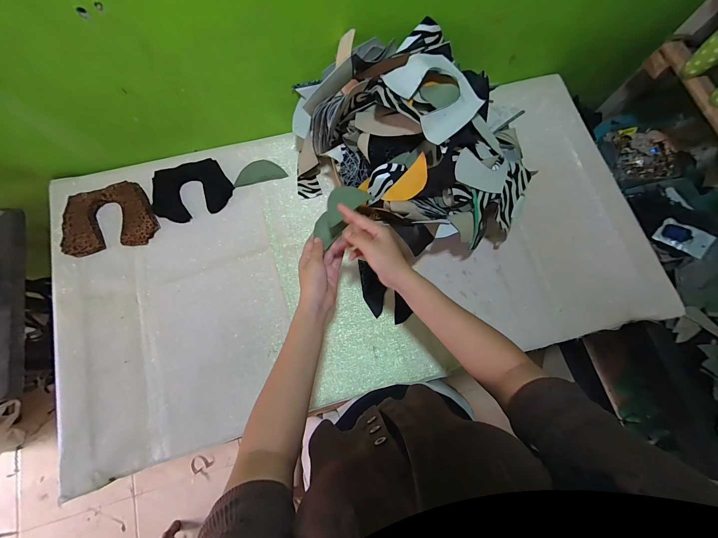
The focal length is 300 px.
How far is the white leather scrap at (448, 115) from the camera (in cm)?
47.4
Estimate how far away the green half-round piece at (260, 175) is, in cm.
67.2
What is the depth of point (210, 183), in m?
0.65
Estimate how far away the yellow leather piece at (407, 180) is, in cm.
53.6
